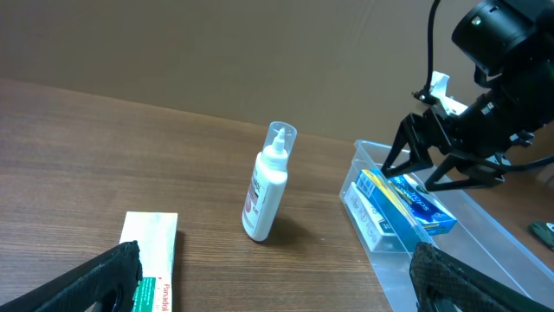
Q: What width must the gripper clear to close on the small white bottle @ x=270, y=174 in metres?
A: 0.037
